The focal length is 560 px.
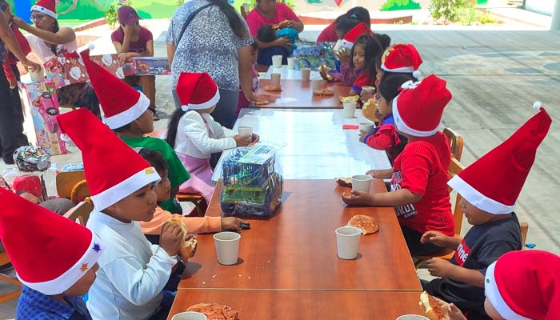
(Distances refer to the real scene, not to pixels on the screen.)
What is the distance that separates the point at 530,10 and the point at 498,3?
197cm

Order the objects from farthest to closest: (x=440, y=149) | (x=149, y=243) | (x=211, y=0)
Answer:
(x=211, y=0) > (x=440, y=149) > (x=149, y=243)

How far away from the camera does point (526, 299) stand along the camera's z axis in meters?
1.73

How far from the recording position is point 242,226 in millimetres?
2770

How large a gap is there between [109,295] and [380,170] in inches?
73.6

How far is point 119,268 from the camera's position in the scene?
7.38 feet

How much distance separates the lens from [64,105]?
675 cm

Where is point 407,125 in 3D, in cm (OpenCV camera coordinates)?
(73, -20, 318)

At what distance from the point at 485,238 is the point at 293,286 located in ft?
2.96

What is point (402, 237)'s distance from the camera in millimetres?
2639

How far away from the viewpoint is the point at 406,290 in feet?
7.28

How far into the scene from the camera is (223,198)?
2.90 meters

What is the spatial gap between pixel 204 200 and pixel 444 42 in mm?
13456

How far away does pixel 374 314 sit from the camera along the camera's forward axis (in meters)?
2.07

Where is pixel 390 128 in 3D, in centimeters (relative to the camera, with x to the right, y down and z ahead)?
(78, -22, 391)

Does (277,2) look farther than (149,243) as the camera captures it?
Yes

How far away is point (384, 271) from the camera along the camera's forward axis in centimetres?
235

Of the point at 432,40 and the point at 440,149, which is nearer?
the point at 440,149

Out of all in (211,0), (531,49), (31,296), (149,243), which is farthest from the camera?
(531,49)

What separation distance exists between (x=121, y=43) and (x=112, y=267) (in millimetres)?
6513

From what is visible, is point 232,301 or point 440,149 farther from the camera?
point 440,149

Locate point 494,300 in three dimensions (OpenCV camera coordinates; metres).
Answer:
(0.70, 0.46, 1.83)

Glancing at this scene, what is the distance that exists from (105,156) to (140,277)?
1.69 feet
